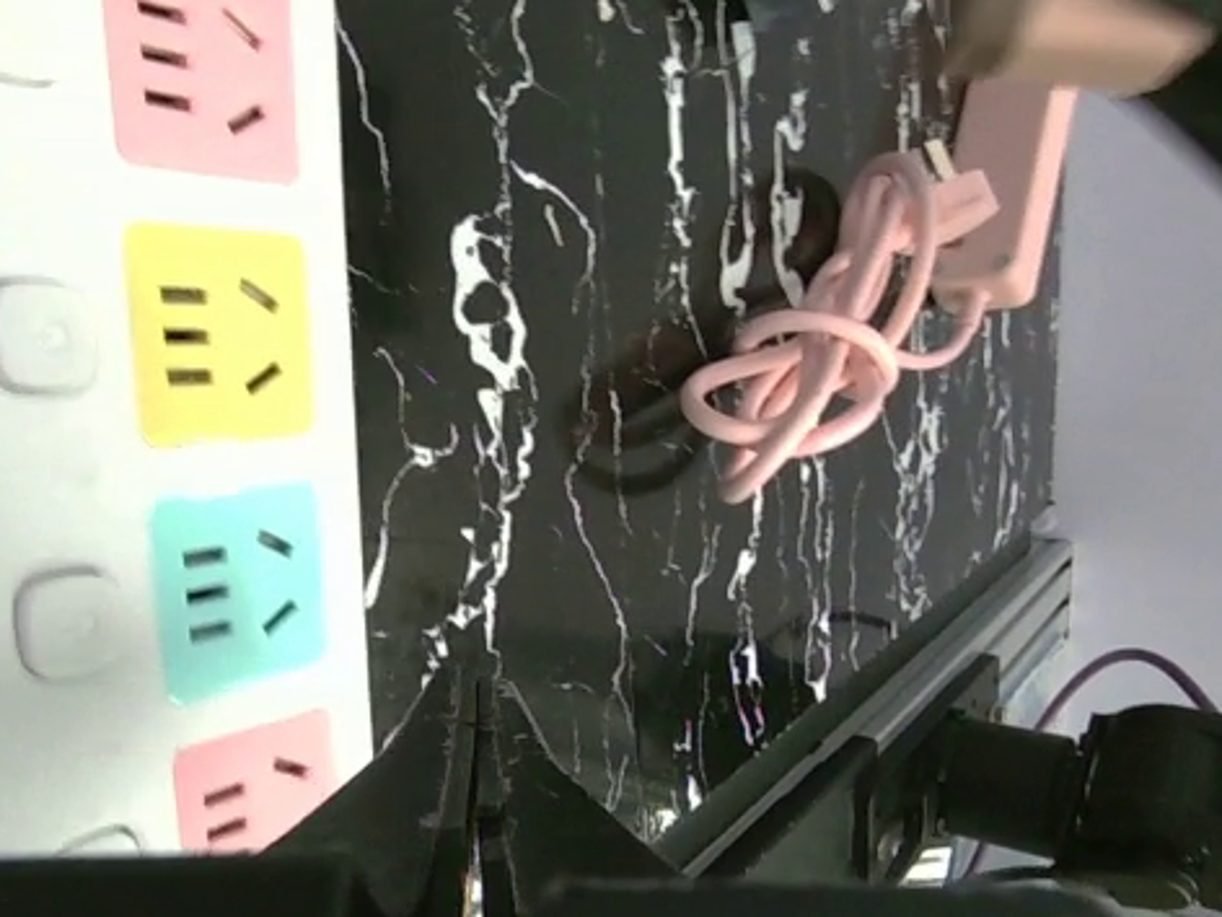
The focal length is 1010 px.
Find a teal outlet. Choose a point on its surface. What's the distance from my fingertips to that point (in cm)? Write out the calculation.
Where the fingertips would meet: pixel (477, 697), depth ≈ 14.9 cm
Teal outlet: pixel (236, 558), depth ≈ 17.1 cm
Forward = object depth − fingertip depth = 17.1 − 14.9 = 2.2 cm
Right of the fingertips ≈ -4.1 cm
Down from the fingertips ≈ -2.1 cm
Total distance = √(forward² + right² + down²) = √(2.2² + (-4.1)² + (-2.1)²) = 5.1 cm
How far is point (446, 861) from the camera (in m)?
0.081
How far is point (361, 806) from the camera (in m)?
0.092
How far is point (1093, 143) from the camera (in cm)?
65.8
